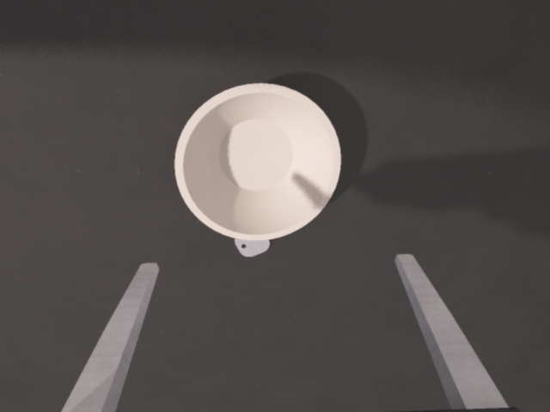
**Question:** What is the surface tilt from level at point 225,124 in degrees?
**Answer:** 50

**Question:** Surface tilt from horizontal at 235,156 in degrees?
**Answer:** 0

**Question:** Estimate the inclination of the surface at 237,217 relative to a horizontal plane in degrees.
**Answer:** 56

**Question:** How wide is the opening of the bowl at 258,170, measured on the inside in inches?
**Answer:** 3.6

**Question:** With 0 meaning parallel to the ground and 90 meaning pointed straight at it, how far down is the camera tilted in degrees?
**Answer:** 61

